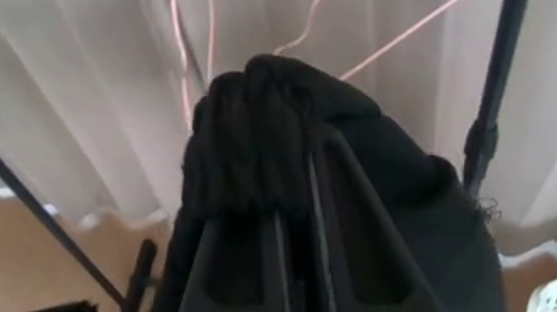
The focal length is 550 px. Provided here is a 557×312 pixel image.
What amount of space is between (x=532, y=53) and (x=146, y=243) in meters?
1.106

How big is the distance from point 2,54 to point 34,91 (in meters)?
0.106

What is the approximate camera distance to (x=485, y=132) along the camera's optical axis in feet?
1.887

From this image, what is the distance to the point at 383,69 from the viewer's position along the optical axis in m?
0.910

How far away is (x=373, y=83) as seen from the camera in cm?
94.6

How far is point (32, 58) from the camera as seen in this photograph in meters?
1.006

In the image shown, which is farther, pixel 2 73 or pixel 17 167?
pixel 17 167

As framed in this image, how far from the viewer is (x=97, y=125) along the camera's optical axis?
115.2cm

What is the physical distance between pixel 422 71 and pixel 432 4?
0.465ft

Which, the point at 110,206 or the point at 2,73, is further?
the point at 110,206

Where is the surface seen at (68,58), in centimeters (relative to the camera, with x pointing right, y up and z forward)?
(-38.9, 18.1, 99.2)

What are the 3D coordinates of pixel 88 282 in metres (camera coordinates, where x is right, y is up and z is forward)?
(-0.533, -0.357, 1.506)

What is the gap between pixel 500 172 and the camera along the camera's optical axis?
3.589ft

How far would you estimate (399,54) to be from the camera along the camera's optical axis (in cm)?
87.0

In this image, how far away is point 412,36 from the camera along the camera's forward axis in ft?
2.715

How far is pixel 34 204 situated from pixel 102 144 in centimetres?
22.5

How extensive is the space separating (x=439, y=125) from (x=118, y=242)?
3.253 ft

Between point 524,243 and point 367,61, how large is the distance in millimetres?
680

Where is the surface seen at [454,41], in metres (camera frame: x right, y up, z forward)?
(0.257, 0.167, 0.813)

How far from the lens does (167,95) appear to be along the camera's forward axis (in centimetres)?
103.8
